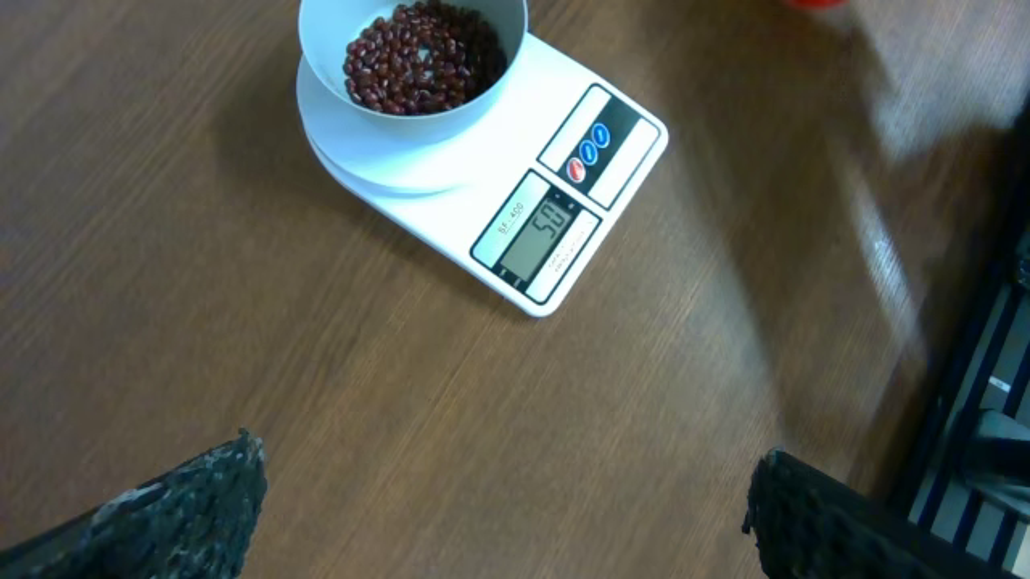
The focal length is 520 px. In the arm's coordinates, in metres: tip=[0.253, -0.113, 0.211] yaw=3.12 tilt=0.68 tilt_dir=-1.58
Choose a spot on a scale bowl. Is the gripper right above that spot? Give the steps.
Scale bowl: at (327, 32)
Spot straight below the gripper: (518, 431)
Error right in the picture ≈ -0.108 m
Error up in the picture ≈ 0.219 m
Picture right, in the arm's axes = (cos(yaw), sin(yaw)) = (cos(3.12), sin(3.12)) = (-1.000, 0.022)
Picture up, in the arm's axes = (-sin(yaw), cos(yaw)) = (-0.022, -1.000)
Move = error right × picture right + error up × picture up = -0.108 × (-1.000, 0.022) + 0.219 × (-0.022, -1.000) = (0.103, -0.221) m
Target = tip + move = (0.253, -0.113) + (0.103, -0.221) = (0.356, -0.334) m
Length of the move = √(0.103² + (-0.221)²) = 0.244 m
Lined up (within 0.02 m)? 0.244 ≥ 0.02, so no
